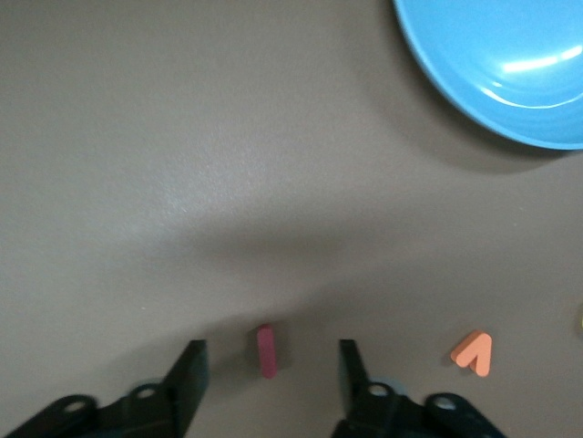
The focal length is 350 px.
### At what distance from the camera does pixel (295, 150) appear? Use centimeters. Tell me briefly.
In camera coordinates, pixel (295, 150) has a depth of 20.0 centimeters.

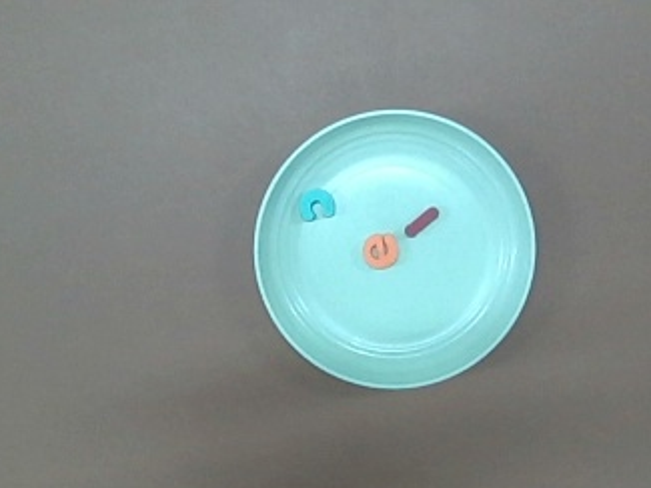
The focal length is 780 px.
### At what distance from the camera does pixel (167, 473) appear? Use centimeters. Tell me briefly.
In camera coordinates, pixel (167, 473) has a depth of 58.9 centimeters.

